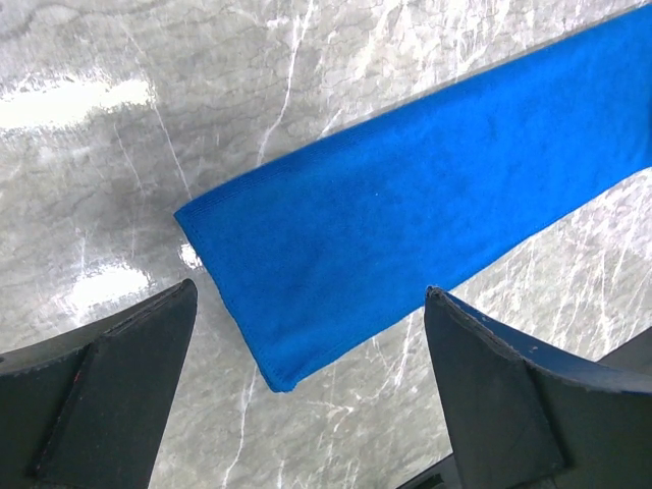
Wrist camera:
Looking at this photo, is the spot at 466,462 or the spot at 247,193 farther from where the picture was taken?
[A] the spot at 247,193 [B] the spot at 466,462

A

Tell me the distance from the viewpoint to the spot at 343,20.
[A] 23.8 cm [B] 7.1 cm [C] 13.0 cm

A

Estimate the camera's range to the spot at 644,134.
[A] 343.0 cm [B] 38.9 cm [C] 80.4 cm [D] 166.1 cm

B

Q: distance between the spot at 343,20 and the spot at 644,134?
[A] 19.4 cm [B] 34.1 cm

B

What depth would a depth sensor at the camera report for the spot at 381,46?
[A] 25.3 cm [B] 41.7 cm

A

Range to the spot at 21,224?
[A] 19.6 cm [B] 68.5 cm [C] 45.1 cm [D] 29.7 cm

A

